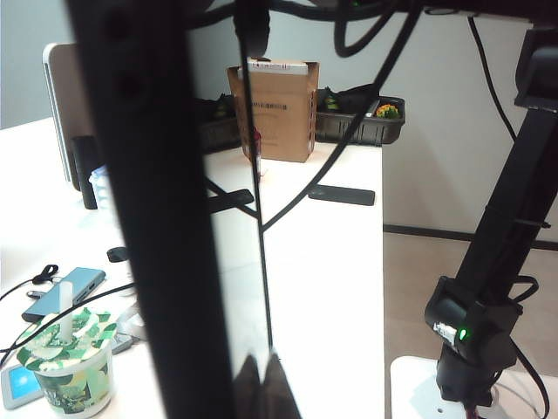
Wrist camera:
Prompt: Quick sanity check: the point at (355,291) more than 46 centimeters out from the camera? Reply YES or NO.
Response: YES

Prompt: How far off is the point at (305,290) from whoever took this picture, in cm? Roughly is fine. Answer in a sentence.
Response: The estimated depth of the point at (305,290) from the camera is 64 centimeters.

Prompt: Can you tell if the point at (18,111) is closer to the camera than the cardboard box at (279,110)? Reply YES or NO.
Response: NO

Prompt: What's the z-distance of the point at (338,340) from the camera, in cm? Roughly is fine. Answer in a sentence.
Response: The camera sees the point at (338,340) at a depth of 54 centimeters.

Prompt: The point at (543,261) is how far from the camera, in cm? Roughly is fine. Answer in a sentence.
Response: Relative to the camera, the point at (543,261) sits at a depth of 212 centimeters.

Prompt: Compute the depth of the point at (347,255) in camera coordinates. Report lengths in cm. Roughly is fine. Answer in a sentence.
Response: The point at (347,255) appears at a camera distance of 74 centimeters.

